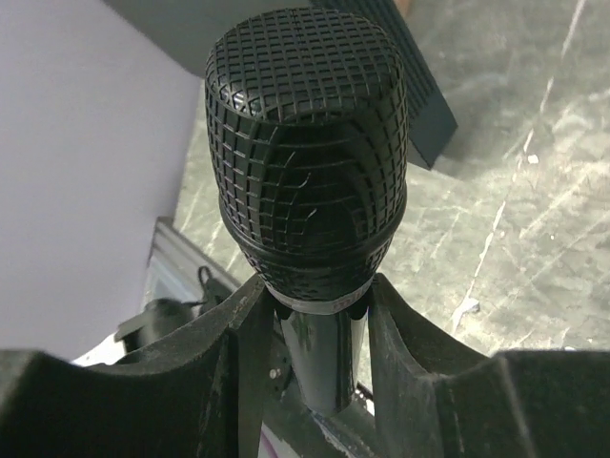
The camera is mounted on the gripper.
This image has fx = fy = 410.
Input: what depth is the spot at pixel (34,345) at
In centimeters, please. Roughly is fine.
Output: 69
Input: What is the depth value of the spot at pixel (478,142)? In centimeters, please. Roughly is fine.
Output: 33
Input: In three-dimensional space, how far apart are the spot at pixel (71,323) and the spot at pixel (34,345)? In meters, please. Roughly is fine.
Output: 0.06
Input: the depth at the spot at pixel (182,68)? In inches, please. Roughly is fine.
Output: 26
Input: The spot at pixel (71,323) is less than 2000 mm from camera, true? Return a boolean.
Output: true
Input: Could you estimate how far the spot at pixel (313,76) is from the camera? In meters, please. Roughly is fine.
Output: 0.08
